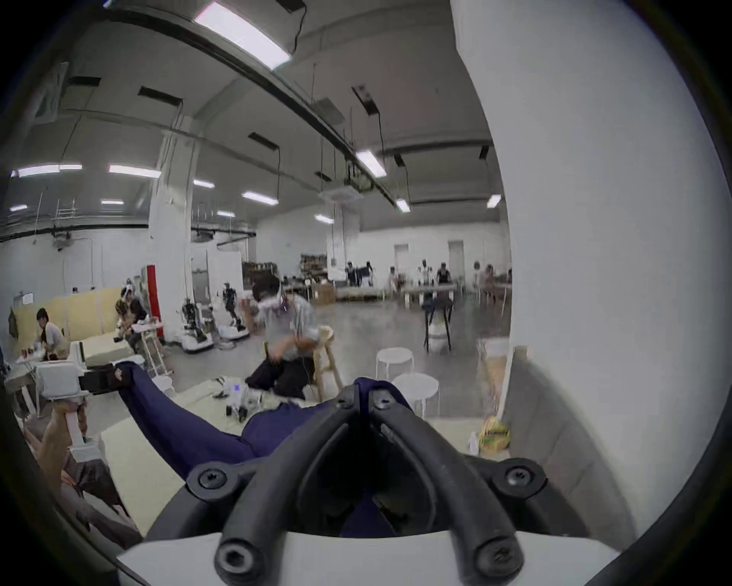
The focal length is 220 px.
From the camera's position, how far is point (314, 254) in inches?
354.65

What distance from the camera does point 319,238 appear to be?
29.618 feet

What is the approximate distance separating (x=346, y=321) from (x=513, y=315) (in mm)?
4406

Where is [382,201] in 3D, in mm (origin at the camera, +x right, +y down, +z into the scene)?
(696, -3817, 8491)

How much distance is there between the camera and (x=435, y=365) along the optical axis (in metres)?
2.572

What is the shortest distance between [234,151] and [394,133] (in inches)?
176.12

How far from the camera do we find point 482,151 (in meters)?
5.950

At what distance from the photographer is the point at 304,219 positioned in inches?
362.59

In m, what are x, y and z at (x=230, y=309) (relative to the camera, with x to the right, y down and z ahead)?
(-2.790, 0.335, 3.891)

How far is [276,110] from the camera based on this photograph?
3767 mm

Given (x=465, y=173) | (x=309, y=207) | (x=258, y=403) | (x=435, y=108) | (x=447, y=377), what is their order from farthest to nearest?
(x=309, y=207)
(x=465, y=173)
(x=435, y=108)
(x=447, y=377)
(x=258, y=403)

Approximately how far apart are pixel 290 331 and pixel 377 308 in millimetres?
5269

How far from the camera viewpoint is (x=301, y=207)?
9309mm

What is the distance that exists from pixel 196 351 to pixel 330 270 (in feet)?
20.923

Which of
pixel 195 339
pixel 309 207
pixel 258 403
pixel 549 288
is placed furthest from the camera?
pixel 309 207

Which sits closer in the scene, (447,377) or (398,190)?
(447,377)

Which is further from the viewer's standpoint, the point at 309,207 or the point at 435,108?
the point at 309,207

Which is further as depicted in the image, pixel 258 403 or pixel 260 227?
pixel 260 227

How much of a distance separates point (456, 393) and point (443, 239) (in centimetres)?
692.6

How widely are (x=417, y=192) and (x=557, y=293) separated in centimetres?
931.4

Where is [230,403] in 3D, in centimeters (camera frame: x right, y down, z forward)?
(-74.0, 59.9, 93.3)

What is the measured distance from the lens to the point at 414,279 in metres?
8.159

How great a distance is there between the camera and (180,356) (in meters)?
2.802
